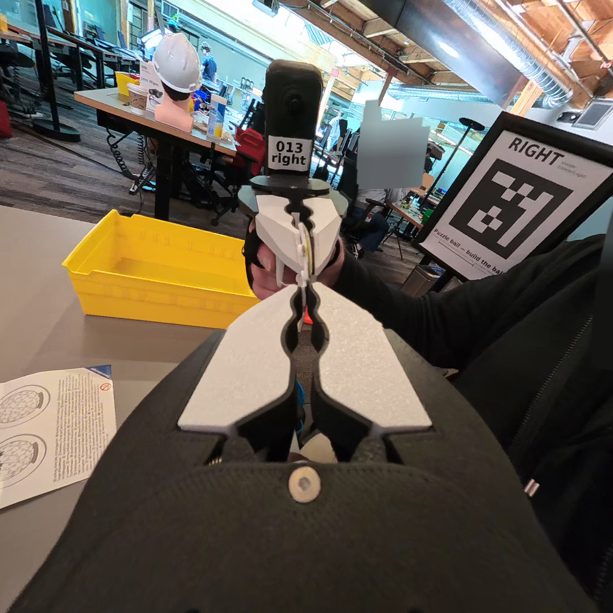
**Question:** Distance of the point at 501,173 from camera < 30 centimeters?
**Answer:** No

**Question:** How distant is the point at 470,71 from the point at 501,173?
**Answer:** ~512.5 centimeters

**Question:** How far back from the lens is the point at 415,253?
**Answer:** ~434.3 centimeters

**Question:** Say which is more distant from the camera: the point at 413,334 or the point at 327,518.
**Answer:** The point at 413,334

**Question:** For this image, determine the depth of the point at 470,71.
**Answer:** ~389.3 centimeters

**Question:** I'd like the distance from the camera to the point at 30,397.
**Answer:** ~31.0 centimeters

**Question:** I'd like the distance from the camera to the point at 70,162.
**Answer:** ~239.6 centimeters

